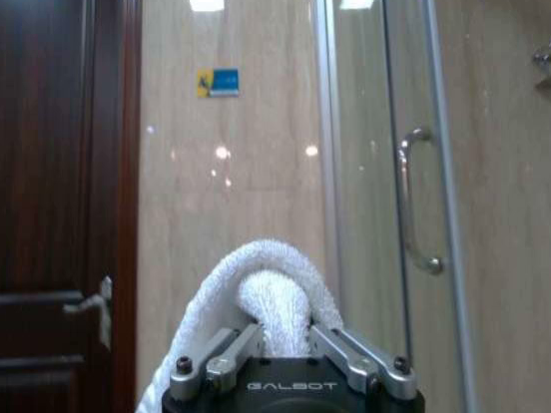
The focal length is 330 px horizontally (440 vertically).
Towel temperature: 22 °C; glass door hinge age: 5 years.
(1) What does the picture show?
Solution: A robot gripper holds a white towel in front of a beige wall, with a dark wooden door on the left and a glass door with a metal handle on the right.
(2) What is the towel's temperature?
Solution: The towel's temperature is 22 °C.
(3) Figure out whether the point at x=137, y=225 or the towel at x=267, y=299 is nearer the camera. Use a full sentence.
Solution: Of the towel at x=267, y=299 and the point at x=137, y=225, the camera is closer to the towel at x=267, y=299.
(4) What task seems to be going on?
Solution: Handling a white towel.
